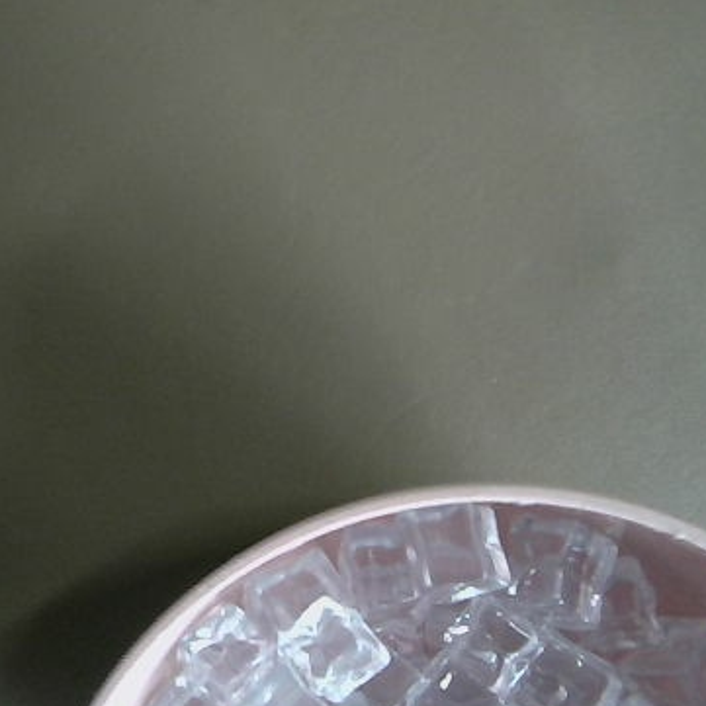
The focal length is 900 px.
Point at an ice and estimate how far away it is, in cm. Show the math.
Pixel: (329, 646)
Edges: (303, 615), (362, 683)
Size in the image = sqrt((362 - 303)^2 + (683 - 615)^2) = 90 px
Actual size: about 2.3 cm
Depth = focal length * actual size / size in the image = 900 * 2.3 / 90 = 23.0 cm
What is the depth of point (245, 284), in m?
0.28
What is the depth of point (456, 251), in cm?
28.0
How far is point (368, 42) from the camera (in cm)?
27.6
